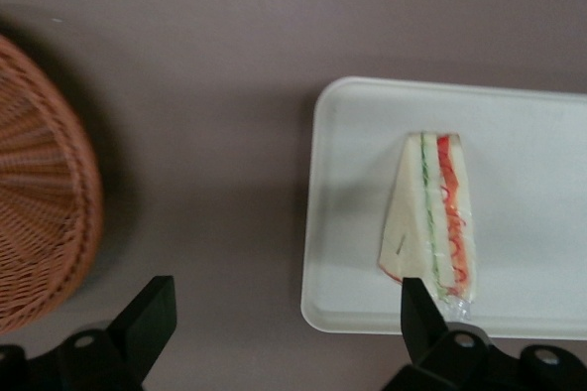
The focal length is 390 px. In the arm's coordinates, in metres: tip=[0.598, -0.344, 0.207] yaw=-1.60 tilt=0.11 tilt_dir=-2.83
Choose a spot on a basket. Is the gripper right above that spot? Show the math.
Basket: at (52, 207)
Spot straight below the gripper: (297, 156)
Gap right in the picture ≈ -0.224 m
Gap up in the picture ≈ -0.040 m
Picture right, in the arm's axes = (cos(yaw), sin(yaw)) = (cos(-1.60), sin(-1.60)) = (-0.029, -1.000)
Picture up, in the arm's axes = (-sin(yaw), cos(yaw)) = (1.000, -0.029)
Move = gap right · picture right + gap up · picture up = -0.224 · (-0.029, -1.000) + (-0.040) · (1.000, -0.029) = (-0.034, 0.225) m
New position = tip + move = (0.598, -0.344) + (-0.034, 0.225) = (0.564, -0.119) m
Distance to move = √((-0.034)² + 0.225²) = 0.228 m
Lined up (within 0.02 m)? 0.228 ≥ 0.02, so no
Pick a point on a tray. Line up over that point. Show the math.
Tray: at (549, 157)
Spot straight below the gripper: (297, 156)
Gap right in the picture ≈ 0.243 m
Gap up in the picture ≈ -0.005 m
Picture right, in the arm's axes = (cos(yaw), sin(yaw)) = (cos(-1.60), sin(-1.60)) = (-0.029, -1.000)
Picture up, in the arm's axes = (-sin(yaw), cos(yaw)) = (1.000, -0.029)
Move = gap right · picture right + gap up · picture up = 0.243 · (-0.029, -1.000) + (-0.005) · (1.000, -0.029) = (-0.012, -0.243) m
New position = tip + move = (0.598, -0.344) + (-0.012, -0.243) = (0.586, -0.587) m
Distance to move = √((-0.012)² + (-0.243)²) = 0.243 m
Lined up before moving (within 0.02 m)? 0.243 ≥ 0.02, so no
